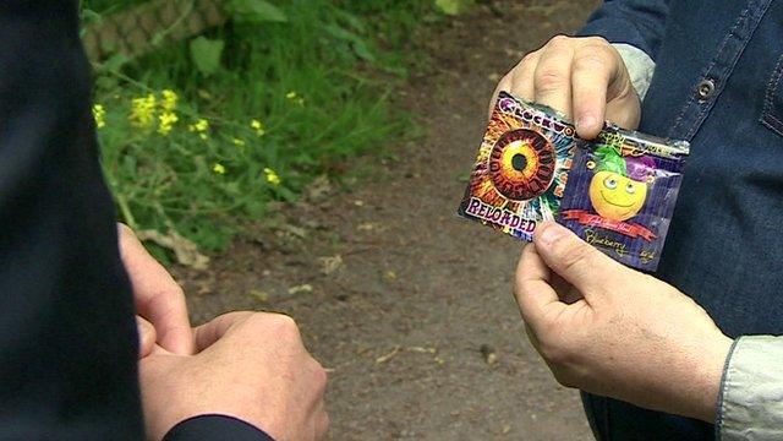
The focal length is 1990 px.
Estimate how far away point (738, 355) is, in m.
1.049
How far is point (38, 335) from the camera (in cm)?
79.0
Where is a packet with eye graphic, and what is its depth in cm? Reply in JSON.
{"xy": [519, 168], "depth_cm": 117.0}
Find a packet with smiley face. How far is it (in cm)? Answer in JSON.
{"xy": [624, 194], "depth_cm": 114.5}
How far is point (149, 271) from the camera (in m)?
1.067
